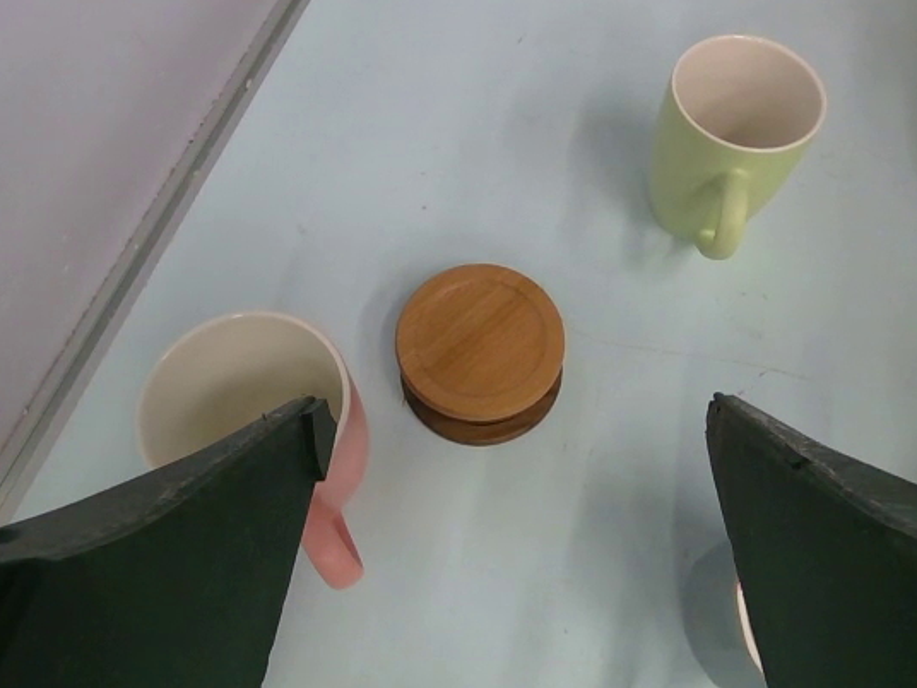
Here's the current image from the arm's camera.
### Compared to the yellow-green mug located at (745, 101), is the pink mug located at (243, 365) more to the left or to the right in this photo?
Left.

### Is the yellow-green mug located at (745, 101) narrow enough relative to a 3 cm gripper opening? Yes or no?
No.

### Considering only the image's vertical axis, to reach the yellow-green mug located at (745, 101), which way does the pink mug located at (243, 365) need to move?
Up.

